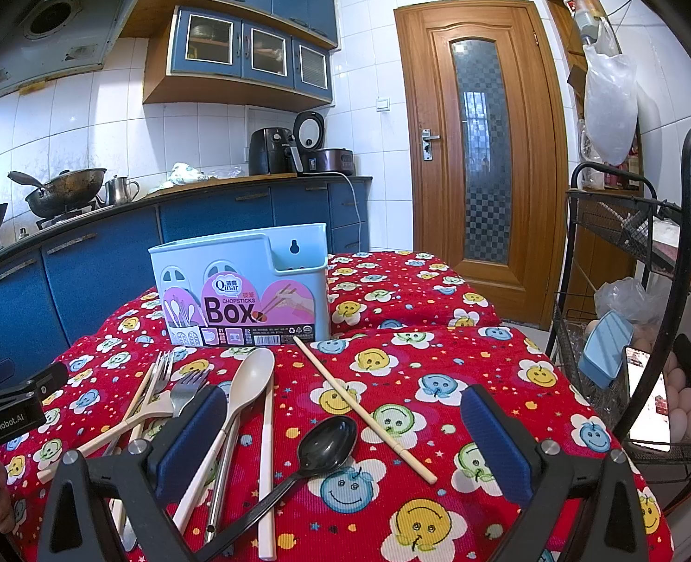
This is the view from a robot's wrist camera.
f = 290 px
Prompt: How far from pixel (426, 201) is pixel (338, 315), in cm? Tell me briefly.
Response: Somewhere around 133.1 centimetres.

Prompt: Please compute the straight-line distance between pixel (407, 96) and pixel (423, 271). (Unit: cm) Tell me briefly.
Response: Looks like 137.0 centimetres.

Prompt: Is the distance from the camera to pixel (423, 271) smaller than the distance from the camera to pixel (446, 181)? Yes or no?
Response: Yes

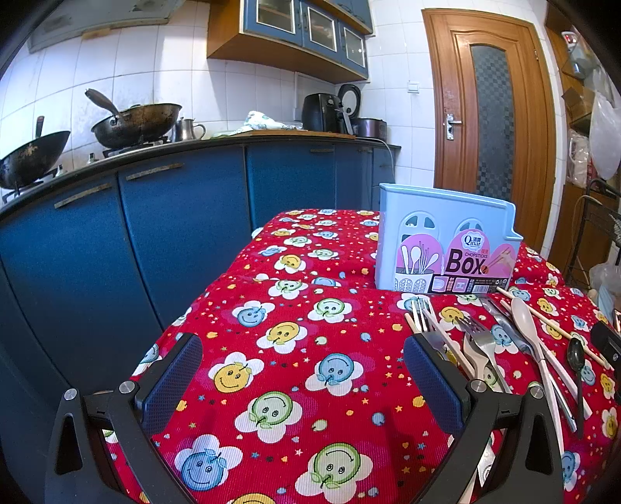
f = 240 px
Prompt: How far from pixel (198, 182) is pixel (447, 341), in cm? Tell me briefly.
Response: Somewhere around 63.6 centimetres.

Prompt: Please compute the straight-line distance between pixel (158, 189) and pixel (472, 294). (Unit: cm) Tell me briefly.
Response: Looks like 65.1 centimetres.

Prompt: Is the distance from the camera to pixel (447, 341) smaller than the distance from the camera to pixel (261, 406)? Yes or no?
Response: No

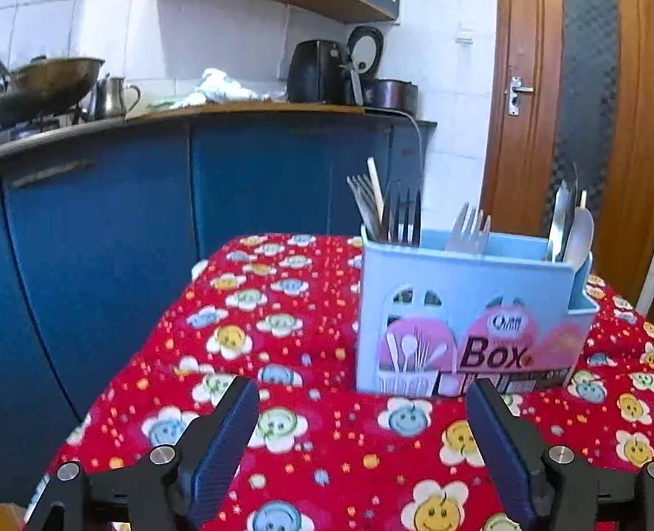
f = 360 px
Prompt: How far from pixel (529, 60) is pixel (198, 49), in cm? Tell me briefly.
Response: Somewhere around 130.6 centimetres.

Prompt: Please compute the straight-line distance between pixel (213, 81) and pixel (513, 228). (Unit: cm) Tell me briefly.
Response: Looks like 133.7 centimetres.

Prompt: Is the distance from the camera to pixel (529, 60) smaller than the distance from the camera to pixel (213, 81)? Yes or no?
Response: No

